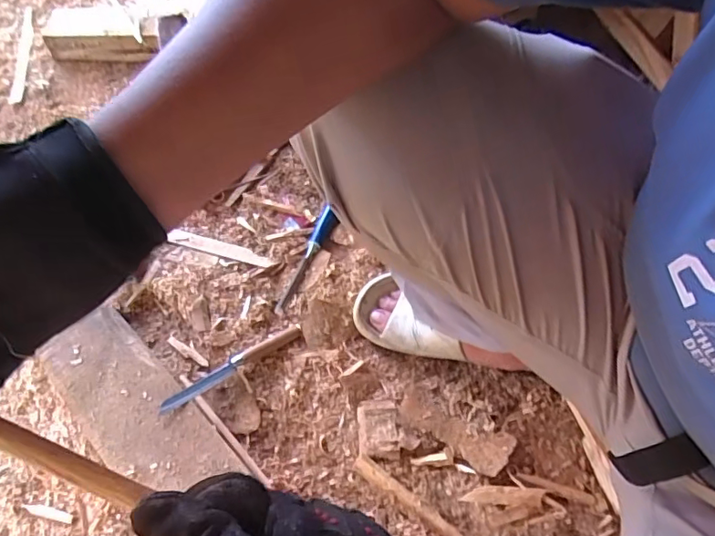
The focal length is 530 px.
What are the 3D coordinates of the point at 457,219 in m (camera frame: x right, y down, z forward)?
(0.071, -0.035, 0.380)

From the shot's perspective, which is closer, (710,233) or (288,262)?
(710,233)

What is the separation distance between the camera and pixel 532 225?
1.279 ft

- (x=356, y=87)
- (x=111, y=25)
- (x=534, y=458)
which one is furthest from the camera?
(x=111, y=25)

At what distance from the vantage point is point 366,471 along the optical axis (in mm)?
651

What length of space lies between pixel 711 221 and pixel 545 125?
0.165 metres

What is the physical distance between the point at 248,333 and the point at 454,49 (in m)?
0.505

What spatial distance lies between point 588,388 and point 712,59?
0.997 feet

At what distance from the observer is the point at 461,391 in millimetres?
701

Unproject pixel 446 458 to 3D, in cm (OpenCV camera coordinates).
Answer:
(10.9, 23.7, 65.9)

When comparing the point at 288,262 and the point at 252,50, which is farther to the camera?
the point at 288,262

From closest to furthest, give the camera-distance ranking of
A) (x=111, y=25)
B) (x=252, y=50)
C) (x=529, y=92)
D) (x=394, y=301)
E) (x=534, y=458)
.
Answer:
(x=252, y=50) < (x=529, y=92) < (x=534, y=458) < (x=394, y=301) < (x=111, y=25)

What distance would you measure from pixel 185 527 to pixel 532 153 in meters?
0.320

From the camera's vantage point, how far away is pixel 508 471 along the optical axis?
65.5 centimetres

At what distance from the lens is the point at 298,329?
0.743m

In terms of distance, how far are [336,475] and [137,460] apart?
24.3 cm

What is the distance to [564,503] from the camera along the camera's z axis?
646 millimetres

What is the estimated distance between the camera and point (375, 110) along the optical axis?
34.1cm

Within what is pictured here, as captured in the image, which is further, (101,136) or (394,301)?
(394,301)

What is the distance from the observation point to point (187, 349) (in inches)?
29.00

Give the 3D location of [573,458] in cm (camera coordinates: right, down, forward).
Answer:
(26.6, 23.7, 66.8)

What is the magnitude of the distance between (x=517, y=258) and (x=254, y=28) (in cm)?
24.2

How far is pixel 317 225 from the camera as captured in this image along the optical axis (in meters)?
0.819
